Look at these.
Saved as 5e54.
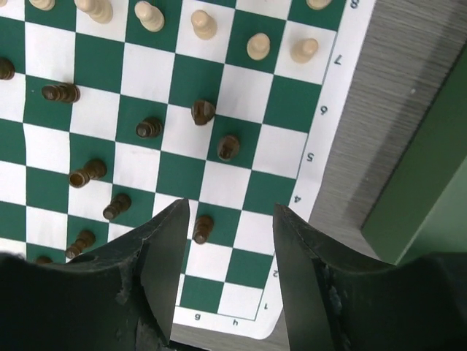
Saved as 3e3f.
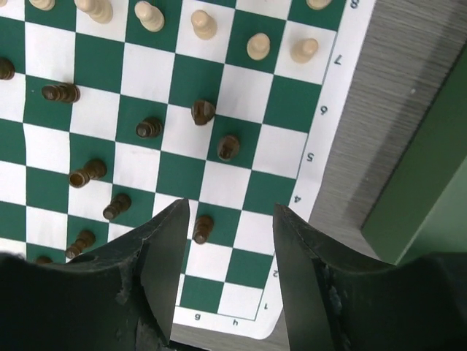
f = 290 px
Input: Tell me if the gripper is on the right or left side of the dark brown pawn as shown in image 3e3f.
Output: right
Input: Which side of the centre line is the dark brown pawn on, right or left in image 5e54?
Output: left
